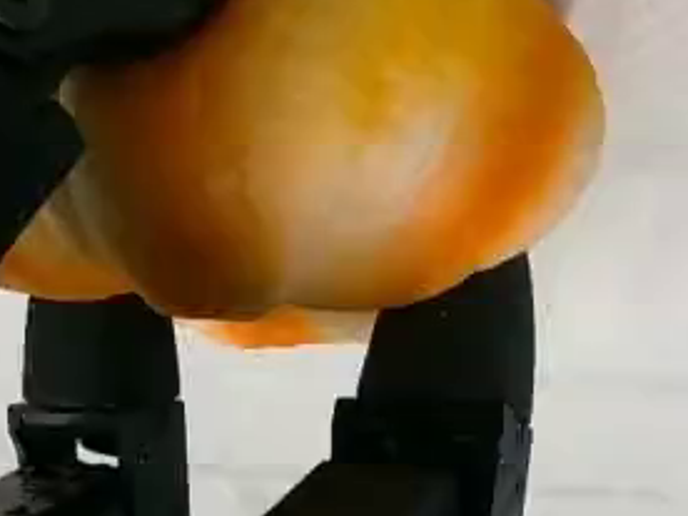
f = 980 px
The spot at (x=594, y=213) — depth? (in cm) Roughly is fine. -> about 20 cm
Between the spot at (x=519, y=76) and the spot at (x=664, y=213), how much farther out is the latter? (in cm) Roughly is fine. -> about 7 cm
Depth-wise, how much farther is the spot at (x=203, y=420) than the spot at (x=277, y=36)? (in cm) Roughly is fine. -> about 20 cm
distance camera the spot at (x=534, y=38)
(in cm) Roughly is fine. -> about 12 cm
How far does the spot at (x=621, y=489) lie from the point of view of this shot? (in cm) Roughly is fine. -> about 32 cm
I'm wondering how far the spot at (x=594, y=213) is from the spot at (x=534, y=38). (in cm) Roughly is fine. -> about 8 cm
